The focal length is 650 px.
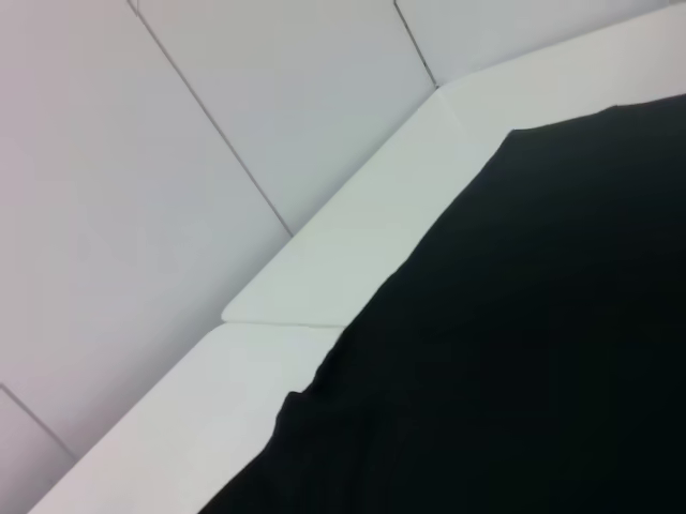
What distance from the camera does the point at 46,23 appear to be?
2.353 ft

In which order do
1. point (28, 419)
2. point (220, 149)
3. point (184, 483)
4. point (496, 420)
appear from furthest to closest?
1. point (220, 149)
2. point (28, 419)
3. point (184, 483)
4. point (496, 420)

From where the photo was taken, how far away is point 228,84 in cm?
85.8

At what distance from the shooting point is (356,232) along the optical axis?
0.787 metres

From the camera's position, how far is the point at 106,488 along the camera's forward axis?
2.011 feet

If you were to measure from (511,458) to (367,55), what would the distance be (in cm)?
76.3

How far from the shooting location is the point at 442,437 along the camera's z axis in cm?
41.9

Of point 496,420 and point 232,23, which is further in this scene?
point 232,23

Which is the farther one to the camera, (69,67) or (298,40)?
(298,40)

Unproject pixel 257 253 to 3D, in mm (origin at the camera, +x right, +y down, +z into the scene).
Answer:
(-126, -8, 893)

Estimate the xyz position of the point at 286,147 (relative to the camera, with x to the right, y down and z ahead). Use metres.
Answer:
(-0.088, -0.159, 0.918)

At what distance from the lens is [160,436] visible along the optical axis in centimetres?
63.9

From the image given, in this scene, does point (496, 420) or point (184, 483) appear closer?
point (496, 420)

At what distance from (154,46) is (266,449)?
529mm

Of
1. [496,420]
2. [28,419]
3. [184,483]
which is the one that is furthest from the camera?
[28,419]

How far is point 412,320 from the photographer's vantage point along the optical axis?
0.552 m

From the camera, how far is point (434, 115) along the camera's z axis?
0.993 m

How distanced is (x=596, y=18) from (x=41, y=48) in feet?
2.295

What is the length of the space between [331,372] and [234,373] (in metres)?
0.156

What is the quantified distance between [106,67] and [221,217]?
0.224 metres

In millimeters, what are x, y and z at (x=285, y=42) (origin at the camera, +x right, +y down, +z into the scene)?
(-89, -303, 909)

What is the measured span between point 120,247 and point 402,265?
352 millimetres

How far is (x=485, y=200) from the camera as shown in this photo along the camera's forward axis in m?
0.663
